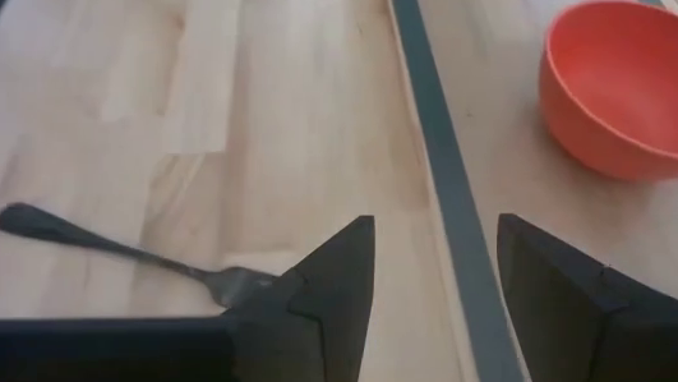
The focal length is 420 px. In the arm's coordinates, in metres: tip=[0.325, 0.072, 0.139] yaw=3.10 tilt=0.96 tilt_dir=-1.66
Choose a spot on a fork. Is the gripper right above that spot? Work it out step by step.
Fork: pixel (130, 253)
Going straight down, the gripper lands at: (401, 347)
Error right in the picture ≈ -0.165 m
Error up in the picture ≈ 0.048 m
Picture right, in the arm's axes = (cos(yaw), sin(yaw)) = (cos(3.10), sin(3.10)) = (-0.999, 0.042)
Picture up, in the arm's axes = (-sin(yaw), cos(yaw)) = (-0.042, -0.999)
Move = error right × picture right + error up × picture up = -0.165 × (-0.999, 0.042) + 0.048 × (-0.042, -0.999) = (0.163, -0.055) m
Goal = tip + move = (0.325, 0.072) + (0.163, -0.055) = (0.488, 0.017) m
Length of the move = √(0.163² + (-0.055)²) = 0.172 m
Lined up (within 0.02 m)? 0.172 ≥ 0.02, so no
